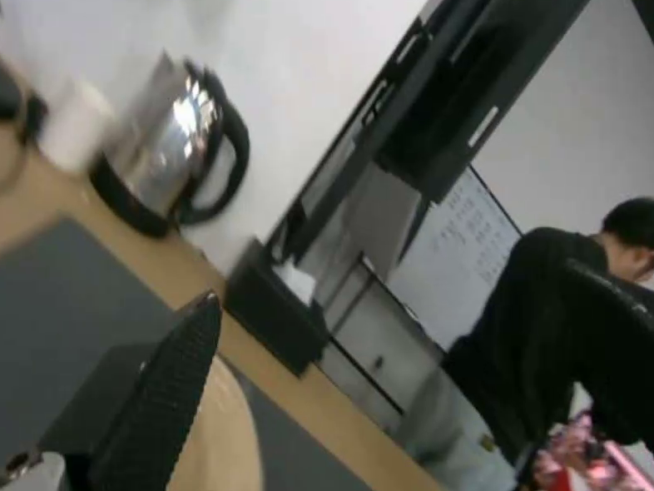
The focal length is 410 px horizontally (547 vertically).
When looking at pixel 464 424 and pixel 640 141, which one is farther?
pixel 640 141

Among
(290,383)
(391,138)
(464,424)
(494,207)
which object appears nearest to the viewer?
(290,383)

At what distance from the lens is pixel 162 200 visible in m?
0.708

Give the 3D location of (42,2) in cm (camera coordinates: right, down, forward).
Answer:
(-50.0, -32.2, 73.6)

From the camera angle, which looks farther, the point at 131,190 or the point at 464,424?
the point at 464,424

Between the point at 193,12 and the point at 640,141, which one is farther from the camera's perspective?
the point at 640,141

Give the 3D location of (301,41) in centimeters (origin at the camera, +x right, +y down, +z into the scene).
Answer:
(-4.8, -30.1, 79.9)

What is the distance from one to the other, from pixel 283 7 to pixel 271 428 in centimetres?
57.8

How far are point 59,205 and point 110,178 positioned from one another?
100mm

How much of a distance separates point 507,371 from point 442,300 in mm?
1695

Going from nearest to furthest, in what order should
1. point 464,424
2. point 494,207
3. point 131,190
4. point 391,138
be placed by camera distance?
1. point 131,190
2. point 391,138
3. point 464,424
4. point 494,207

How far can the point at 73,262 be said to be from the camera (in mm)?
522

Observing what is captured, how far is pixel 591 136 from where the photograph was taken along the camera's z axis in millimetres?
2855

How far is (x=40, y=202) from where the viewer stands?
1.809 feet

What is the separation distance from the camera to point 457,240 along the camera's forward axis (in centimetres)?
280.8

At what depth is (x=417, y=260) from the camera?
2.848 meters

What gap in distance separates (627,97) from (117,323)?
3548 millimetres

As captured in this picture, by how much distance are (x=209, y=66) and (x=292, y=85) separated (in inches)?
6.33

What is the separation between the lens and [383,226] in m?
1.907

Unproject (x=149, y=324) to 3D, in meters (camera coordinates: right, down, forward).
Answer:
(-0.240, 0.081, 0.561)

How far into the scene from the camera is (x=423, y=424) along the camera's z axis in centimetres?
132.9

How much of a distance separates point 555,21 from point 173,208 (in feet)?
2.575

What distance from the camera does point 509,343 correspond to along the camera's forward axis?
1.227 m
